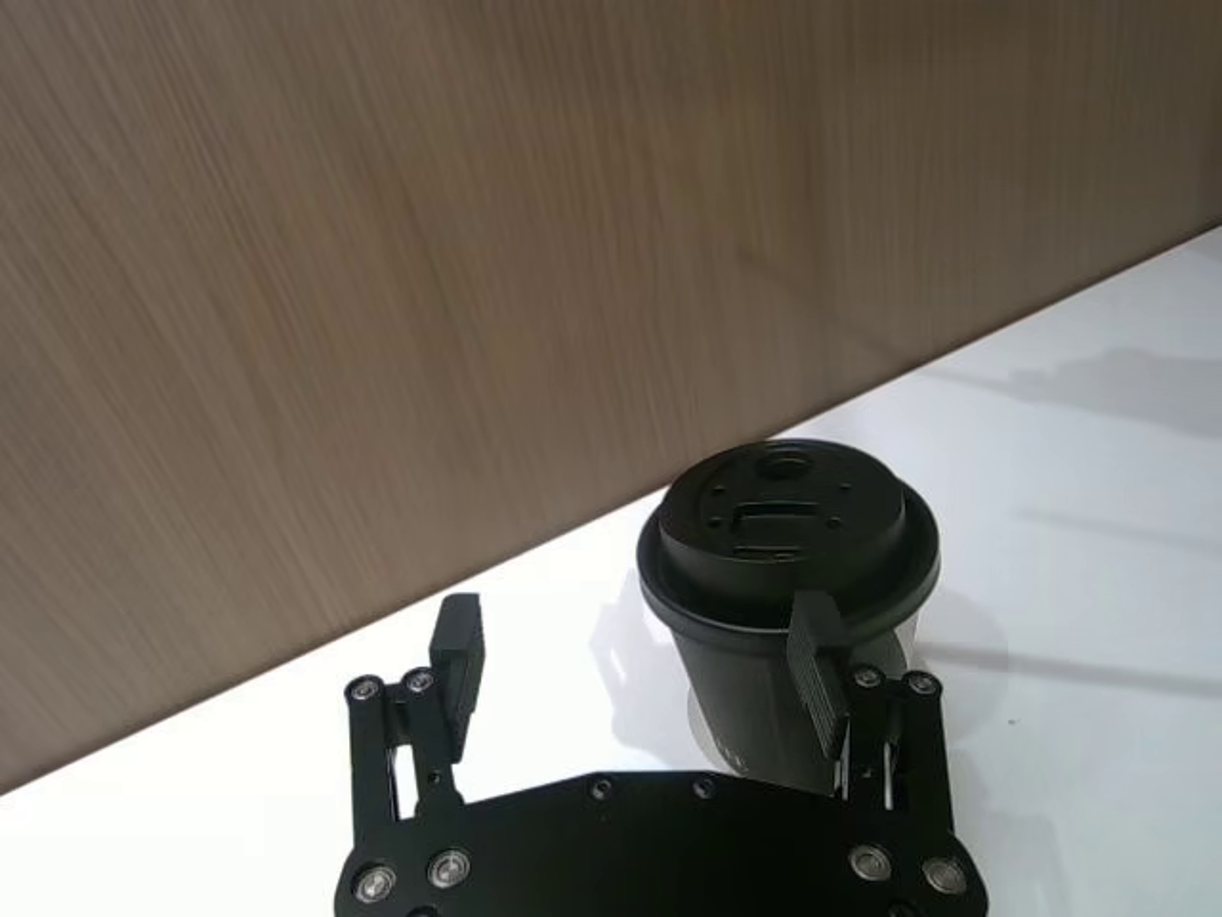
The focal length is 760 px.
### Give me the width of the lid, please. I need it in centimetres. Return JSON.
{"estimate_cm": 8.2}

